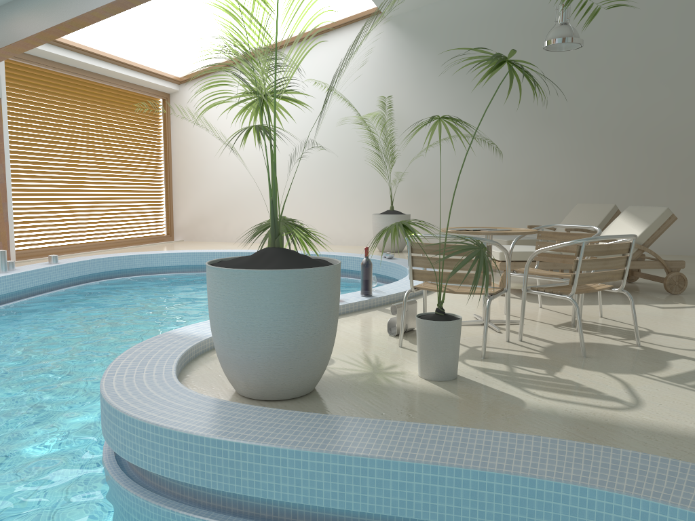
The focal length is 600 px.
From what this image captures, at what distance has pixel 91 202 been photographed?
34.5 feet

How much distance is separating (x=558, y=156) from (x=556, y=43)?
9.50 feet

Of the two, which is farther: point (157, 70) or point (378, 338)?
point (157, 70)

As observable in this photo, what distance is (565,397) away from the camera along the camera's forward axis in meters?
2.92

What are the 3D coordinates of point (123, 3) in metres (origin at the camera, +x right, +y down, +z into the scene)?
(-2.57, -2.96, 6.92)

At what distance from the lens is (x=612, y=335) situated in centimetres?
421

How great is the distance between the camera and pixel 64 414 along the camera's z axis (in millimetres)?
3385

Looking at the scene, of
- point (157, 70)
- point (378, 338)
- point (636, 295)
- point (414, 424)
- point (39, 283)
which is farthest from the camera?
point (157, 70)

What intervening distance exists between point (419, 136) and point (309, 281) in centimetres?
867

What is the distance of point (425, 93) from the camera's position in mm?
10815

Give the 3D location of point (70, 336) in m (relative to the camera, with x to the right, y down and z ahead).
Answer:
(-2.39, 0.66, 5.21)

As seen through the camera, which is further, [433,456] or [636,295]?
[636,295]

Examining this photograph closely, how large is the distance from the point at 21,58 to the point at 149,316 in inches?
202

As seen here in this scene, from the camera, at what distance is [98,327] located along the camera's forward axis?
18.2 ft

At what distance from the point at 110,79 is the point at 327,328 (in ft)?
30.8

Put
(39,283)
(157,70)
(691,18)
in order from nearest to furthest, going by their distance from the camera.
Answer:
(39,283) < (691,18) < (157,70)

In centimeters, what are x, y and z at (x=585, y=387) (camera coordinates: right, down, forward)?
(122, 65, 308)

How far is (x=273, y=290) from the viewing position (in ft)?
8.72

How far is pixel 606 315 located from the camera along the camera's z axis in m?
4.90

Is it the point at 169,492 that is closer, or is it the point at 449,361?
the point at 169,492

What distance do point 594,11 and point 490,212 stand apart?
750cm

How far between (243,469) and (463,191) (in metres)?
9.17

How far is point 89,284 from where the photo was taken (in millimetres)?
8212
